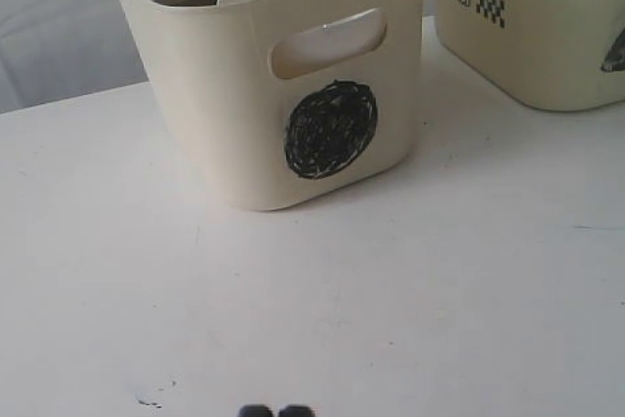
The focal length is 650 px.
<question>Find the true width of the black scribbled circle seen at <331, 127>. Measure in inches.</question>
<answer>About 2.7 in</answer>
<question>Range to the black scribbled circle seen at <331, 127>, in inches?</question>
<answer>About 16.9 in</answer>
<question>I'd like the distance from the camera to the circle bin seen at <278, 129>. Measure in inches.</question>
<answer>About 16.4 in</answer>
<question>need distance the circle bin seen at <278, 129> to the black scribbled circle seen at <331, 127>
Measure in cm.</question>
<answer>About 3.8 cm</answer>
